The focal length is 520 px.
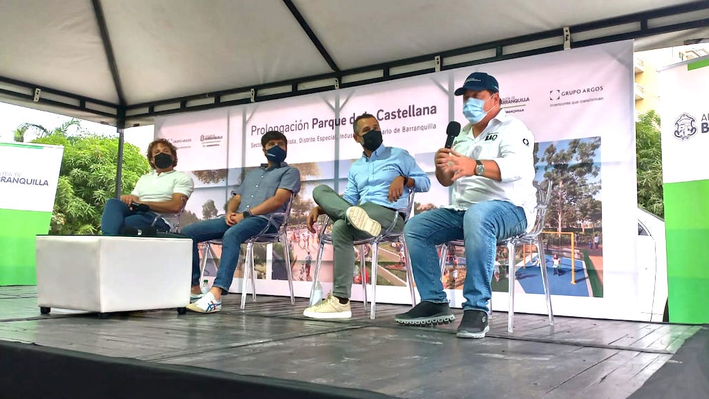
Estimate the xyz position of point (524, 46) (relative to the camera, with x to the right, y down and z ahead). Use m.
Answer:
(1.24, -1.11, 3.79)

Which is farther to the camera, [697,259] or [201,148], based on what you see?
[201,148]

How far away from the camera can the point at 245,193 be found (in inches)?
150

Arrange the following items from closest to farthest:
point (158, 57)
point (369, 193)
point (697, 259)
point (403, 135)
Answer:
point (697, 259) → point (369, 193) → point (403, 135) → point (158, 57)

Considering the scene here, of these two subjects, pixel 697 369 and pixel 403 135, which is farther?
pixel 403 135

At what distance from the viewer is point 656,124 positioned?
1676 centimetres

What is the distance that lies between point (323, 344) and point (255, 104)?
3.59 metres

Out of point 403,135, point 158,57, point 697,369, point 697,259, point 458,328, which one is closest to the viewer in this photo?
point 697,369

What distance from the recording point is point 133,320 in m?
2.63

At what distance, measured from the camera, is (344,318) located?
112 inches

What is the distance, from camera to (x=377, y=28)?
4052mm

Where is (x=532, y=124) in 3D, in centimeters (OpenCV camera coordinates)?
(123, -52, 360)

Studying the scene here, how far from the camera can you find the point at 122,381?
135cm

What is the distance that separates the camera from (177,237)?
3185 mm

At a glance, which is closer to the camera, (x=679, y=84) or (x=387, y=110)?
(x=679, y=84)

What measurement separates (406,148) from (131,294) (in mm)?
2302

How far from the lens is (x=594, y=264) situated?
10.8 feet

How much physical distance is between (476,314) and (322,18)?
2.87 metres

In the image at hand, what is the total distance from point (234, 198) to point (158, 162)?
671 mm

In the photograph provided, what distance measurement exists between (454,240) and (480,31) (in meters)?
1.82

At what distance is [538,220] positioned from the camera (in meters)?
2.75

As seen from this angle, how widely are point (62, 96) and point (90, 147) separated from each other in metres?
12.9

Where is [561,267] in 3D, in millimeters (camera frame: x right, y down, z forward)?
(1367, 448, 3397)
